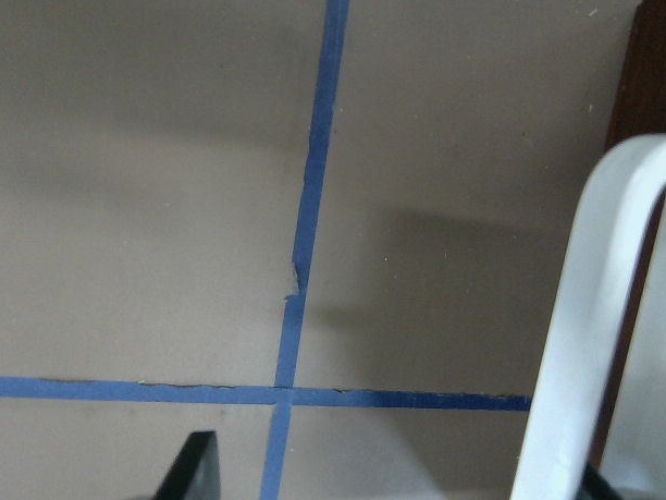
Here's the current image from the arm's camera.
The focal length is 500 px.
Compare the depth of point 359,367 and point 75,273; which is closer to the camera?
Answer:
Point 75,273.
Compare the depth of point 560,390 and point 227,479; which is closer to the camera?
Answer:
Point 560,390.
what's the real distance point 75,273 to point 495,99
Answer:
8.6 inches.
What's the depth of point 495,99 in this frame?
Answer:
10.2 inches.
